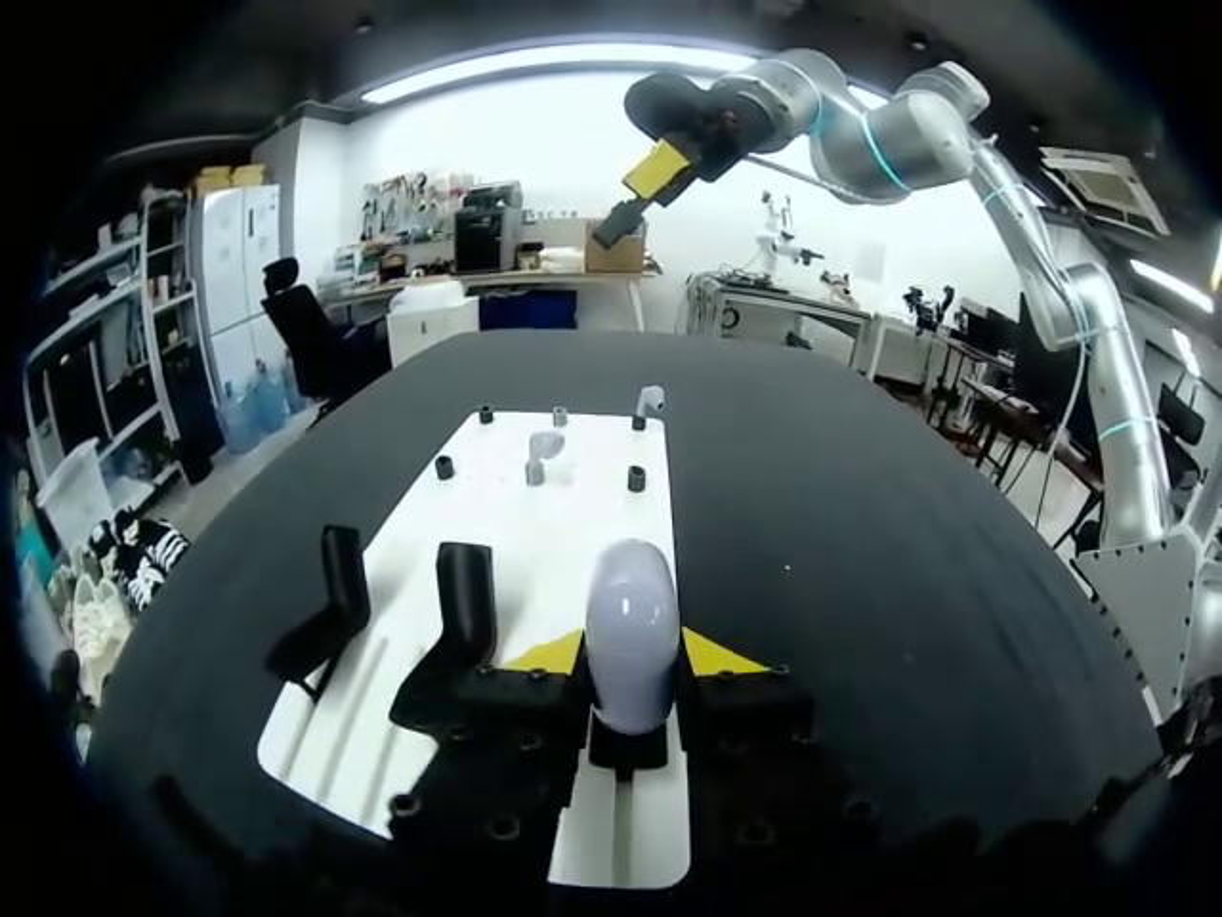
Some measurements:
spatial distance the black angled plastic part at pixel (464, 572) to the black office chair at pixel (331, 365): 90.5 in
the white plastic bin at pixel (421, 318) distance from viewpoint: 69.5 in
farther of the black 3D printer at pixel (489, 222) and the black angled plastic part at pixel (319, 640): the black 3D printer
